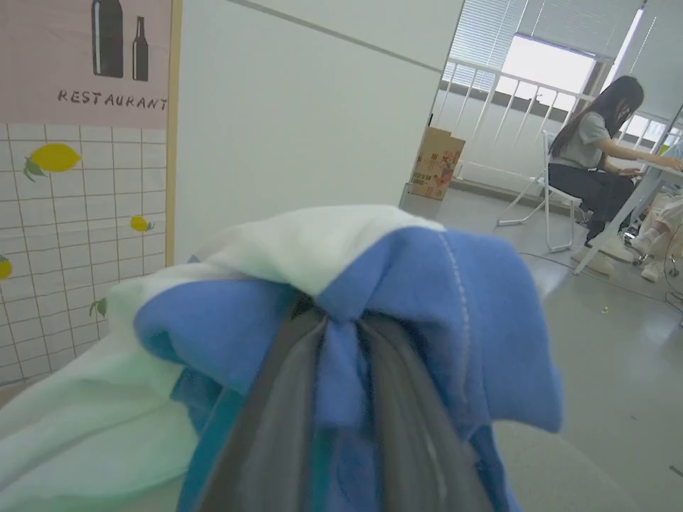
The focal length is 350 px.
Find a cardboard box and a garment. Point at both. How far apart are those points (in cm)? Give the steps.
Cardboard box: pixel (441, 146), depth ~ 283.7 cm
Garment: pixel (580, 153), depth ~ 255.4 cm
Offset in the image plane ~ 97.2 cm
Depth offset = 283.7 - 255.4 = 28.3 cm
Total distance = sqrt(offset in the image plane**2 + depth offset**2) = sqrt(97.2**2 + 28.3**2) = 101.2 cm
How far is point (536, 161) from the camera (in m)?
3.474
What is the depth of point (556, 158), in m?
2.688
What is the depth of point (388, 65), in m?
1.251
